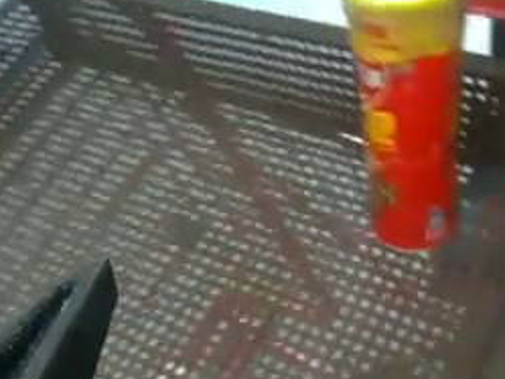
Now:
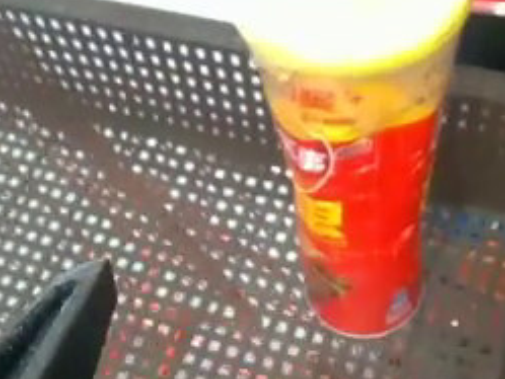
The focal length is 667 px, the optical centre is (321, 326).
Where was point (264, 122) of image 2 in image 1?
[347, 103]
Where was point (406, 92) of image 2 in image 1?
[432, 29]
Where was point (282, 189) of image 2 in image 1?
[357, 158]
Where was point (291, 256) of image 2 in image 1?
[357, 205]
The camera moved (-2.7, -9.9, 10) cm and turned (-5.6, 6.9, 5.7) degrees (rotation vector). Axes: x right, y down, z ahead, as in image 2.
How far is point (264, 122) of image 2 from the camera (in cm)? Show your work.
Same point in image 1: (347, 103)
Lens distortion: small
Corrected for the turn = (347, 103) rotated by (5.6, -6.9, -5.7) degrees = (239, 29)
Shift in y = 29 − 122 = -93 px
Pixels from centre = 29 − 326 = -297 px
Depth = (focal length × move down − pixels from centre × move ahead) / shift = (667 × (-9.9) − (-297) × 10) / (-93) = (-6603.3 − (-2970)) / (-93) = -3633.3 / (-93) = 39.1 cm
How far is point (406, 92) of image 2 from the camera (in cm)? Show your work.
Same point in image 1: (432, 29)
Lens distortion: small
Corrected for the turn = (432, 29) rotated by (5.6, -6.9, -5.7) degrees = (320, -55)
Shift in y = -55 − 92 = -147 px
Pixels from centre = -55 − 326 = -381 px
Depth = (focal length × move down − pixels from centre × move ahead) / shift = (667 × (-9.9) − (-381) × 10) / (-147) = (-6603.3 − (-3810)) / (-147) = -2793.3 / (-147) = 19.0 cm
